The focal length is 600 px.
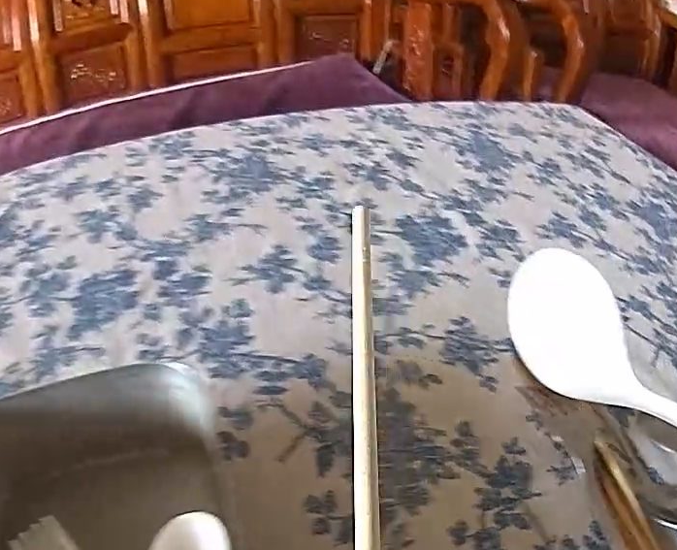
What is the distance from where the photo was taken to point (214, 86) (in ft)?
3.614

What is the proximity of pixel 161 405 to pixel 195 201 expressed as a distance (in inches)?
10.27

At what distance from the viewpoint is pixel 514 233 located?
0.446 meters

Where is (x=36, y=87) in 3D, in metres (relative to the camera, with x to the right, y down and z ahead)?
(-0.607, -0.420, 1.080)

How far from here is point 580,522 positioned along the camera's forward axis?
238 millimetres

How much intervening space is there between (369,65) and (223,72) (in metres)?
0.298

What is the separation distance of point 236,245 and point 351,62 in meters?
0.887

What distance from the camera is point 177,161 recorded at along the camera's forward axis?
54.6cm

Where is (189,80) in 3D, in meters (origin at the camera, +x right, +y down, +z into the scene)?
(-0.305, -0.420, 1.181)

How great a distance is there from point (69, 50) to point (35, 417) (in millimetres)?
1079

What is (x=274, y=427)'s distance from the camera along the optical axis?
283 mm

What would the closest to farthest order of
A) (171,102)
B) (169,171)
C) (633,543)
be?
(633,543) < (169,171) < (171,102)

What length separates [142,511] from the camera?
23.9cm

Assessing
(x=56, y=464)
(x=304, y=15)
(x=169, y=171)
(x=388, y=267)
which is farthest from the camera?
(x=304, y=15)

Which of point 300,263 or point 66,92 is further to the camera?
point 66,92

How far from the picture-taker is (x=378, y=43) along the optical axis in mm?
1188

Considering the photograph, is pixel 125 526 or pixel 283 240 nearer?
pixel 125 526

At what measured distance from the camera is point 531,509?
24.4 cm

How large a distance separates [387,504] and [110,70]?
1135mm

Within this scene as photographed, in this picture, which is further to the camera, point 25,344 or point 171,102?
point 171,102

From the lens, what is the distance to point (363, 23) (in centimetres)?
122.9

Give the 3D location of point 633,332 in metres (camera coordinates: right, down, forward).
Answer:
(0.190, 0.029, 0.353)

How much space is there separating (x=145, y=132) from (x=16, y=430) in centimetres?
78.1
